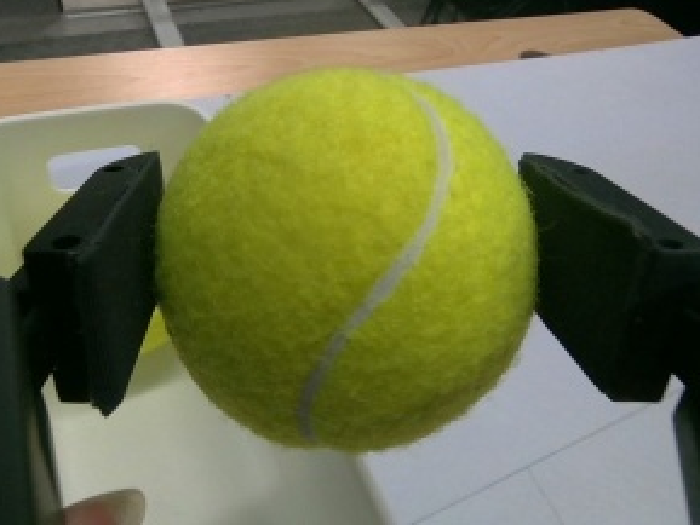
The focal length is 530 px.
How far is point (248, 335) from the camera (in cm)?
8.0
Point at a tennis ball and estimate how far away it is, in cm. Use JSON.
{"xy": [345, 243], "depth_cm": 7.5}
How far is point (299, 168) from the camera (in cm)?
7.8
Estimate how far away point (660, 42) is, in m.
0.58
